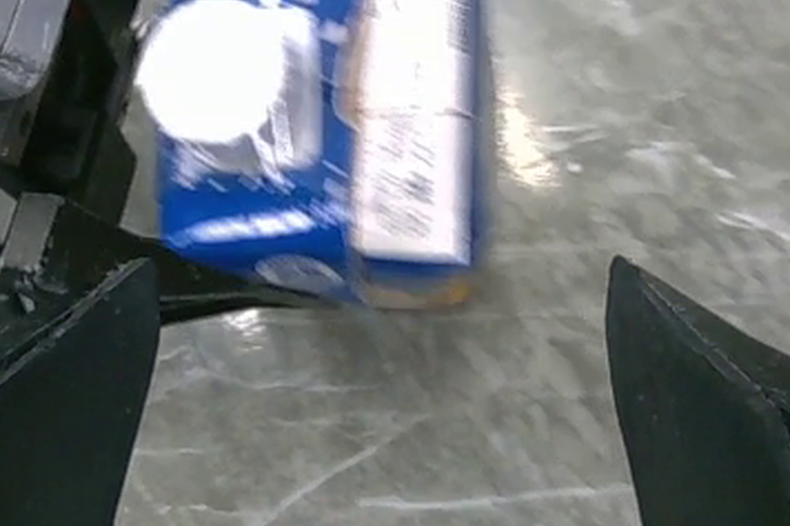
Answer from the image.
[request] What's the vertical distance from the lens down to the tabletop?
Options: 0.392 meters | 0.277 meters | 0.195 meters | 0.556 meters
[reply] 0.392 meters
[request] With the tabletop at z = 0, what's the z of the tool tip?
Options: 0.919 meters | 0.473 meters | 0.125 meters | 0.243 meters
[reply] 0.243 meters
